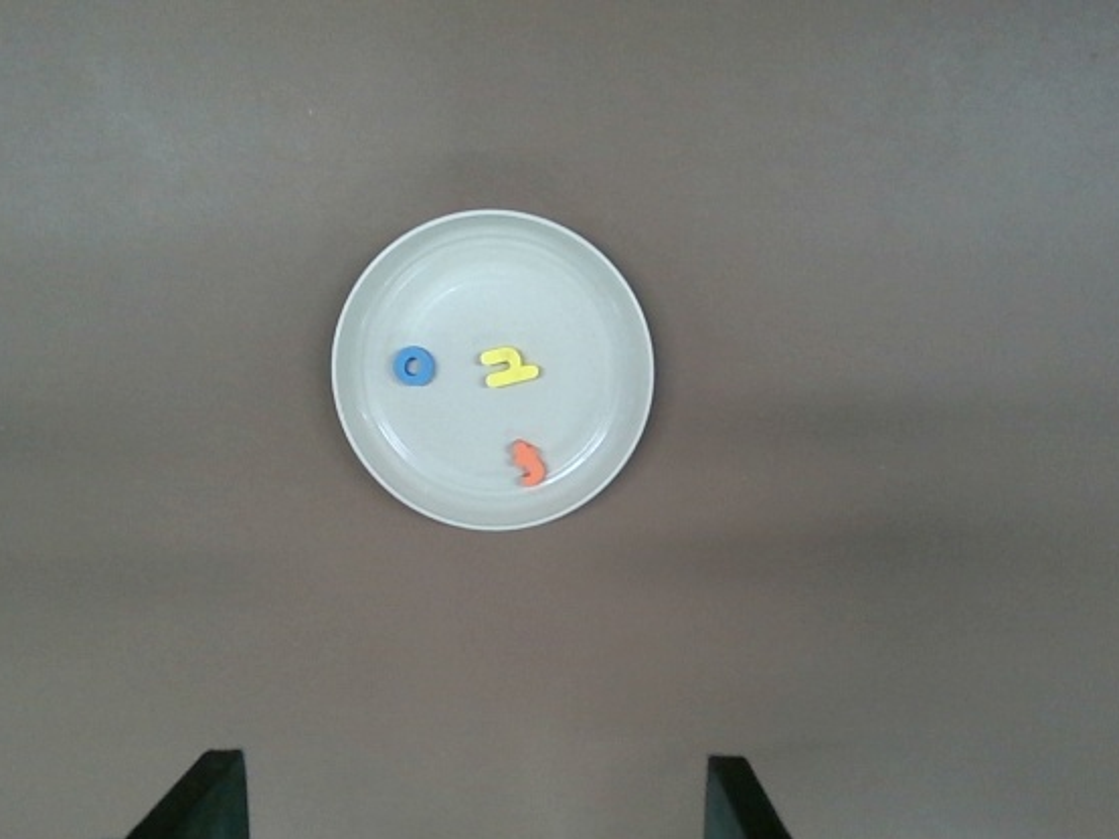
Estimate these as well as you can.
(1) I'm about to grab the beige plate near [492, 273]. How wide is it (cm)? Number only.
Solution: 20.0
(2) Give me the depth of the beige plate near [492, 273]. (Unit: cm) Number only.
Solution: 48.3
